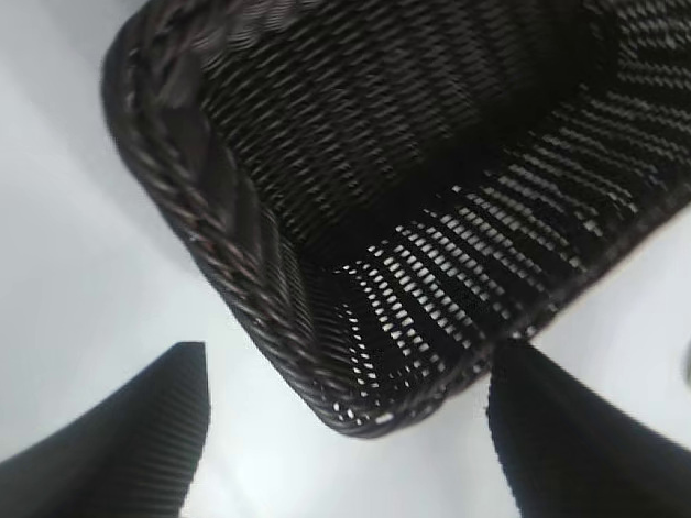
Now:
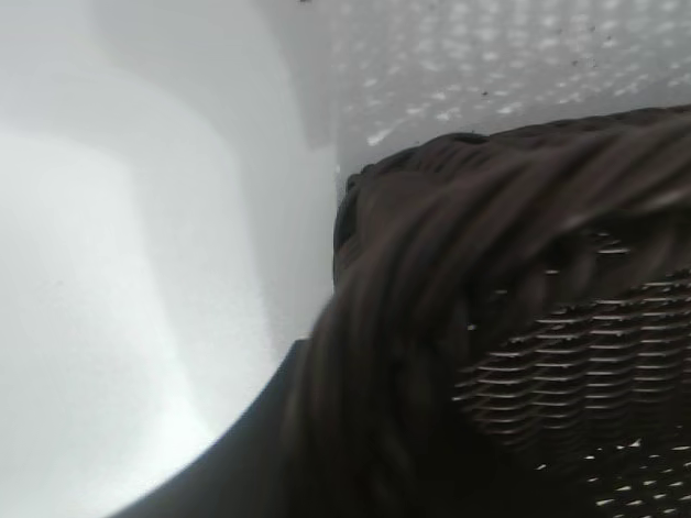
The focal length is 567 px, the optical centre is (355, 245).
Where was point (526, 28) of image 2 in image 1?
out of view
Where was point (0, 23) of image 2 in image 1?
out of view
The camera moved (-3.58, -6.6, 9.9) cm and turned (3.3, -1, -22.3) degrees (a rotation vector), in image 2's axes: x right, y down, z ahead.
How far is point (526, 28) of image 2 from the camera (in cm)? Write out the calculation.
Match in image 1: out of view, so can't triangulate
Depth ≈ 15.6 cm
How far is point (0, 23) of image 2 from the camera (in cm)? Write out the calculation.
Match in image 1: out of view, so can't triangulate
Depth ≈ 12.9 cm
